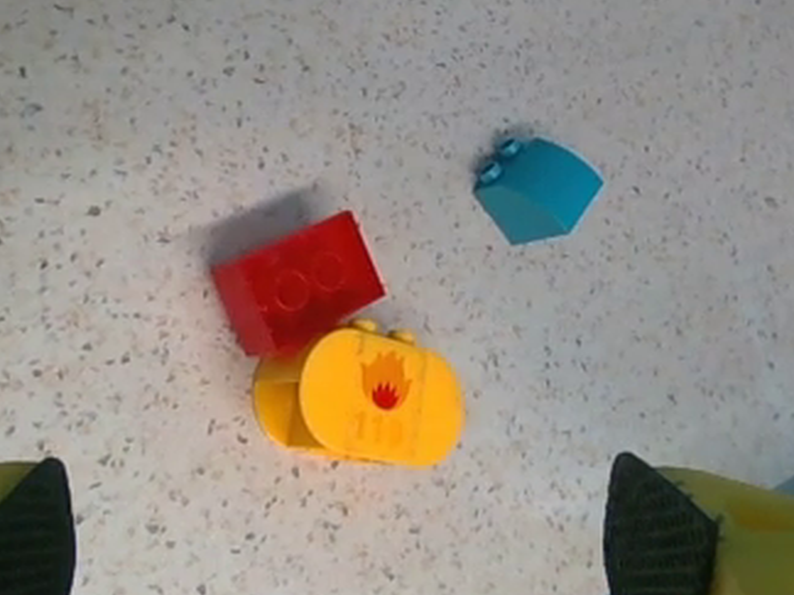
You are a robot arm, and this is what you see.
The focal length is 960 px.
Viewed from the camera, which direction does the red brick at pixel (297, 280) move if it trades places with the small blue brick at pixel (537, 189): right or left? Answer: right
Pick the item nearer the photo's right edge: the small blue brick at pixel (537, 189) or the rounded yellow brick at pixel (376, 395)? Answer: the small blue brick
